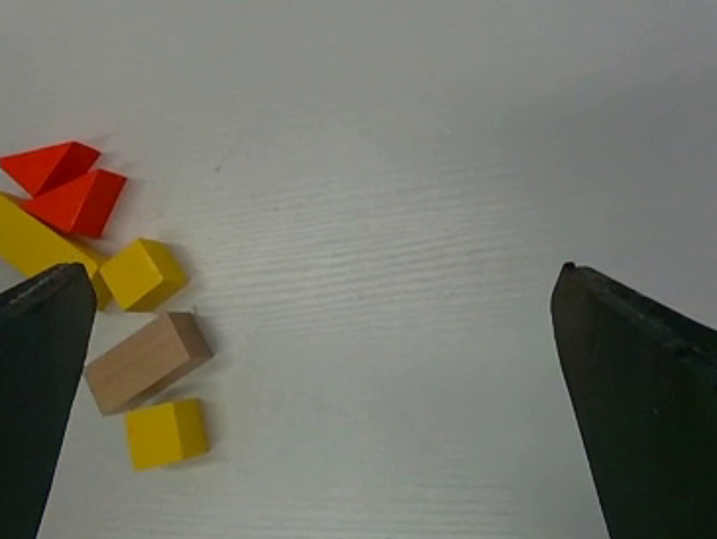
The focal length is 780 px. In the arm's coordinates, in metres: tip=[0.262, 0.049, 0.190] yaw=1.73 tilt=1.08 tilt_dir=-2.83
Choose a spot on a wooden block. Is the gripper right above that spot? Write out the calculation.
Wooden block: pixel (142, 364)
Spot straight below the gripper: (449, 312)
Gap right in the picture ≈ -0.131 m
Gap up in the picture ≈ -0.022 m
Picture right, in the arm's axes = (cos(yaw), sin(yaw)) = (cos(1.73), sin(1.73)) = (-0.159, 0.987)
Picture up, in the arm's axes = (-sin(yaw), cos(yaw)) = (-0.987, -0.159)
Move = gap right * picture right + gap up * picture up = -0.131 * (-0.159, 0.987) + (-0.022) * (-0.987, -0.159) = (0.043, -0.126) m
New position = tip + move = (0.262, 0.049) + (0.043, -0.126) = (0.305, -0.077) m
Length of the move = sqrt(0.043^2 + (-0.126)^2) = 0.133 m
Lined up (within 0.02 m)? 0.133 >= 0.02, so no
